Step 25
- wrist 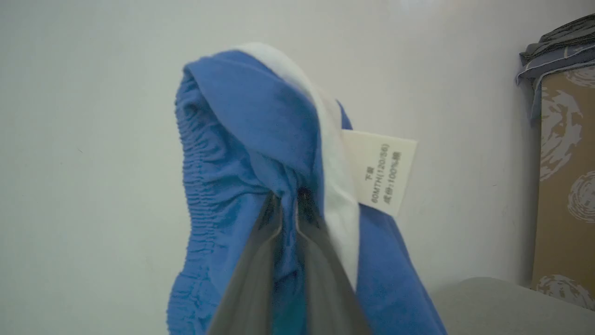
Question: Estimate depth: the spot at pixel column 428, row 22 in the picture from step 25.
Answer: Around 54.2 centimetres

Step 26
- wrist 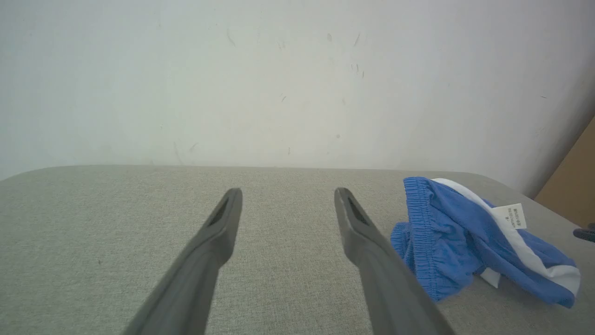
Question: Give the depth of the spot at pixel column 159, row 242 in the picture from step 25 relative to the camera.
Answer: Around 41.6 centimetres

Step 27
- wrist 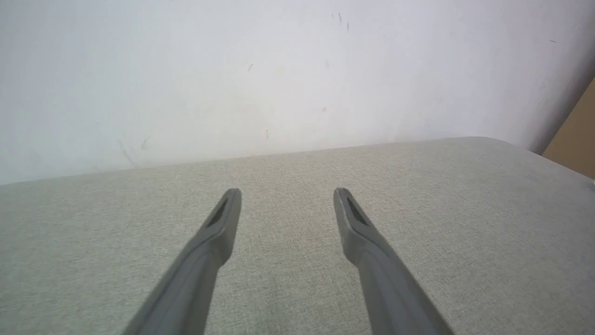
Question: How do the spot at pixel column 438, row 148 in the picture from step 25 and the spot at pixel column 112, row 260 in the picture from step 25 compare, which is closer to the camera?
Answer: The spot at pixel column 112, row 260 in the picture from step 25

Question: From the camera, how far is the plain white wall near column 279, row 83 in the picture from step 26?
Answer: Around 50.3 centimetres

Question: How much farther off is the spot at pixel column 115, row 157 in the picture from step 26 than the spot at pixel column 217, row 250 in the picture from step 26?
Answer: Around 42.9 centimetres

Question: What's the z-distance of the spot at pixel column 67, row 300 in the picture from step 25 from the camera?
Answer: Around 37.1 centimetres

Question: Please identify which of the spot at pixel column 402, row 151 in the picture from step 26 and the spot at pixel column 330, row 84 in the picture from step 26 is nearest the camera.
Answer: The spot at pixel column 330, row 84 in the picture from step 26

